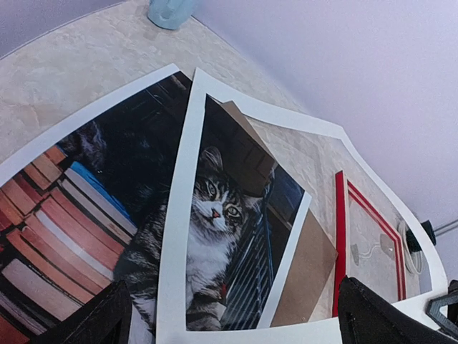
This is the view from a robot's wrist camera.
To bring the tool in line with the light blue cup, nudge it left.
Only counting the approach direction, the light blue cup is forward of the fingertip plane by fourteen inches.
